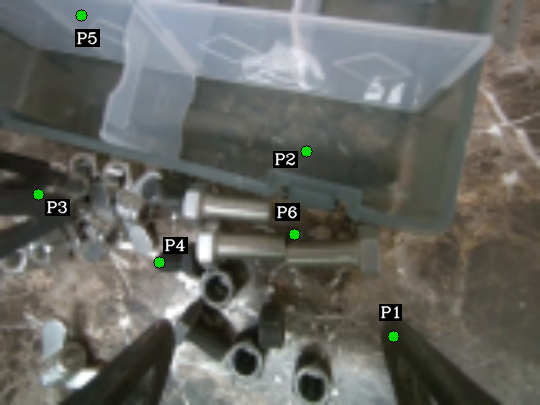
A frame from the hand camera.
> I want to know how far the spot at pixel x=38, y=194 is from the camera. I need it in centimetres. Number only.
12.9
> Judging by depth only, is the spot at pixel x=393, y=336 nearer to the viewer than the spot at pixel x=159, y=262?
Yes
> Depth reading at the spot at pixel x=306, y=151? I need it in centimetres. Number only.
14.3
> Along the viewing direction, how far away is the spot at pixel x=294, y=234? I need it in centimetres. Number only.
14.2
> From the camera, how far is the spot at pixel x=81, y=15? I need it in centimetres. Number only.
12.8
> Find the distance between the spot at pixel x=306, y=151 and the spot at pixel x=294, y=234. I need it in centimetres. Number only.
5.0
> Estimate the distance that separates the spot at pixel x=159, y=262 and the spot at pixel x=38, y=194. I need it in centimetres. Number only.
7.1
